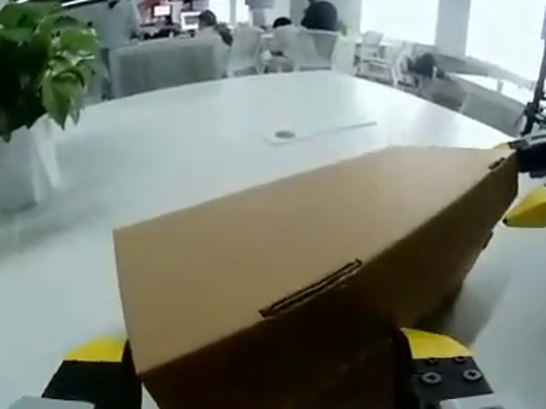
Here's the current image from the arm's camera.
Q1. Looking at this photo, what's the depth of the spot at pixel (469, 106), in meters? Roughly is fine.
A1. 1.95m

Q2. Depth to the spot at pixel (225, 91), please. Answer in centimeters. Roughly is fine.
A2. 88cm

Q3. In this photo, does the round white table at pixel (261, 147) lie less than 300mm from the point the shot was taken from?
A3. no

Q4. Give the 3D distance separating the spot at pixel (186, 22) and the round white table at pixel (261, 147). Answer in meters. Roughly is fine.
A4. 3.22m

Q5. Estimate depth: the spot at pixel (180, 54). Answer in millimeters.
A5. 999mm

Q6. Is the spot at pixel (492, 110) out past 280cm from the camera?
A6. no

